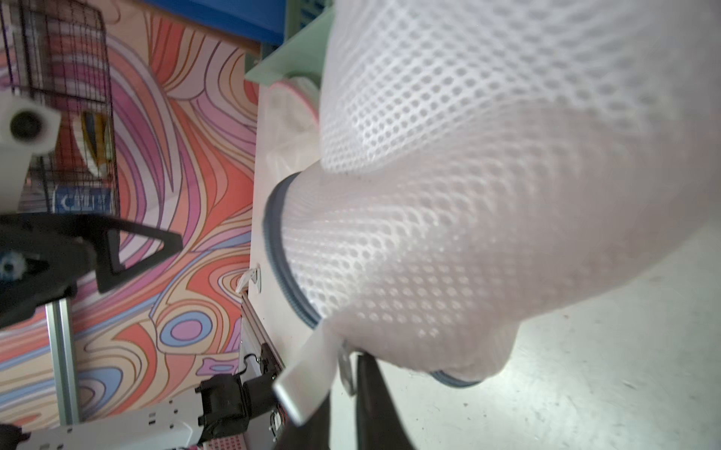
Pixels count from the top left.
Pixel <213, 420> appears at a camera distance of 412 mm.
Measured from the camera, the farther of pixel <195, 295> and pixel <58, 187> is pixel <195, 295>.
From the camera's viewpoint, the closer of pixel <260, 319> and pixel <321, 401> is pixel <321, 401>.
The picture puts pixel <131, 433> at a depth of 358 mm.
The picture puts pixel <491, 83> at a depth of 52 mm.
